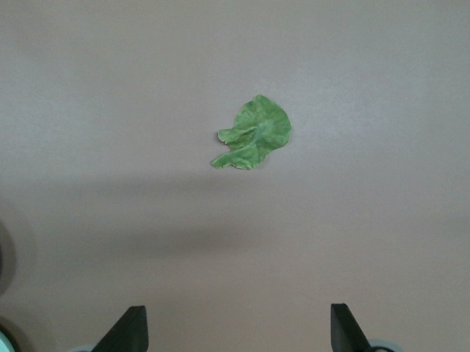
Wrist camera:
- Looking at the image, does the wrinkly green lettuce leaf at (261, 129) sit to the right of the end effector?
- Yep
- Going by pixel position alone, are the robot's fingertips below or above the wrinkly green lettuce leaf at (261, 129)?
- The robot's fingertips appear below the wrinkly green lettuce leaf at (261, 129) in the image.
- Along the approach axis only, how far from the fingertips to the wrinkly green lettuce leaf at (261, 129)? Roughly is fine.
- Something like 33 centimeters.
